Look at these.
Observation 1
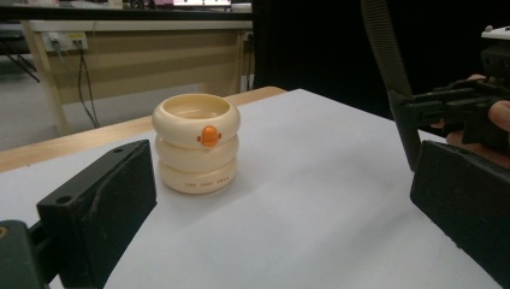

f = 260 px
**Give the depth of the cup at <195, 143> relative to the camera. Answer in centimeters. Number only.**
28

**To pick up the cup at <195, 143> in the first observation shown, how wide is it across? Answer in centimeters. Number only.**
10

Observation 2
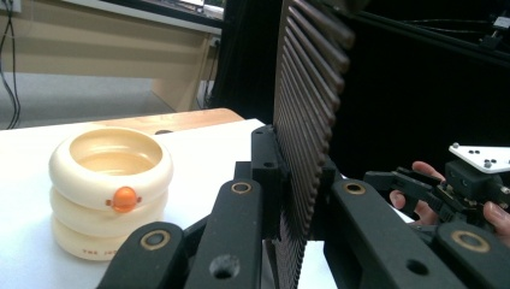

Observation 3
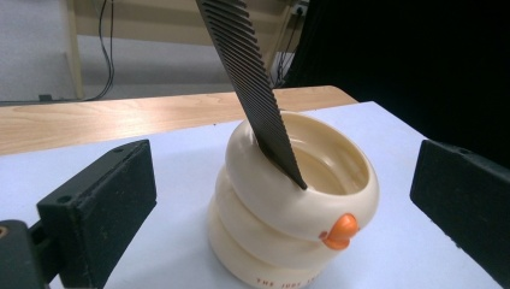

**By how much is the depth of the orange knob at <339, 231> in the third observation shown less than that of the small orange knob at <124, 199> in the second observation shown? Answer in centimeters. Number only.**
7

